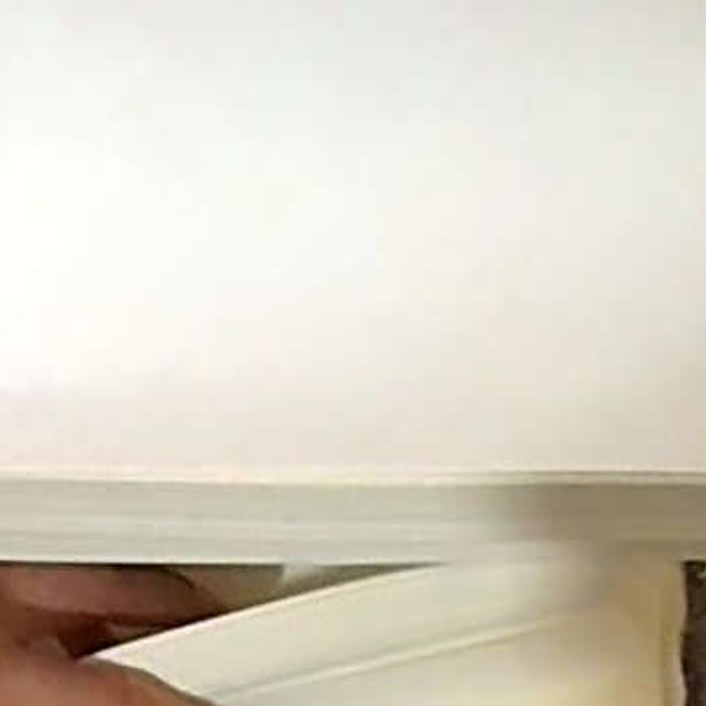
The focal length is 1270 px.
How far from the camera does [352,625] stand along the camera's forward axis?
329 mm

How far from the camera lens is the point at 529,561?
0.31m

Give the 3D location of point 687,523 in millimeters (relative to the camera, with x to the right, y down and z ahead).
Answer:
(66, 34, 254)

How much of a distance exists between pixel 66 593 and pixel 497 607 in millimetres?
117

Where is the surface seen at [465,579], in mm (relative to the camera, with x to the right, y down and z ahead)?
(28, 56, 316)

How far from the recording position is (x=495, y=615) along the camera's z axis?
32.7cm

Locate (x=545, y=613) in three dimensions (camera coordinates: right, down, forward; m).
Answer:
(0.049, 0.066, 0.328)

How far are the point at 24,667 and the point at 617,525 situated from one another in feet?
0.51

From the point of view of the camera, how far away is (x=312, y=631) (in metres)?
0.33

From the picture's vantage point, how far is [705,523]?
0.829 feet

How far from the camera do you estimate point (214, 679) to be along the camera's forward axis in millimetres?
341

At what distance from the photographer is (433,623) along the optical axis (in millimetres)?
330

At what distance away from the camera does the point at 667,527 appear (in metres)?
0.26

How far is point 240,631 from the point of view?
13.02 inches
